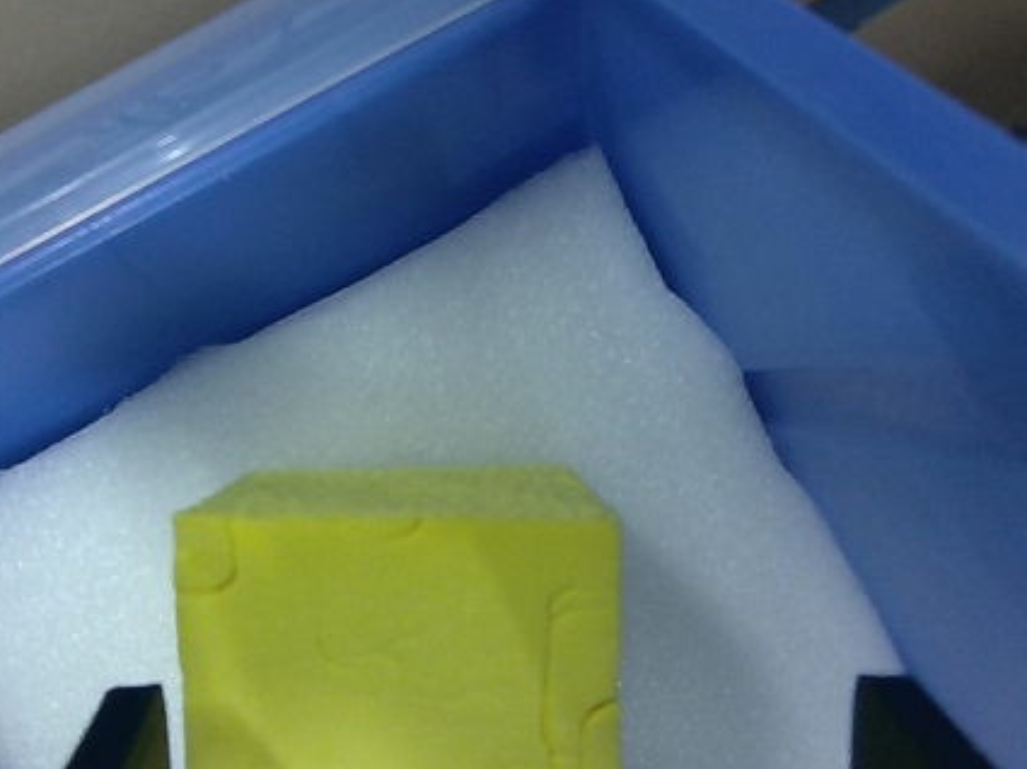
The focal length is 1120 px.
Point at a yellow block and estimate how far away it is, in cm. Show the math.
Location: (399, 632)
Edges: (184, 684), (614, 674)
Apparent size = √((614 − 184)² + (684 − 674)²) = 430 px
Actual size ≈ 5.7 cm
Depth = focal length × actual size / apparent size = 1120 × 5.7 / 430 = 14.8 cm
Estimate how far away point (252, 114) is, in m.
0.180
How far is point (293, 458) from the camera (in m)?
0.211
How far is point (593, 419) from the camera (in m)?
0.210
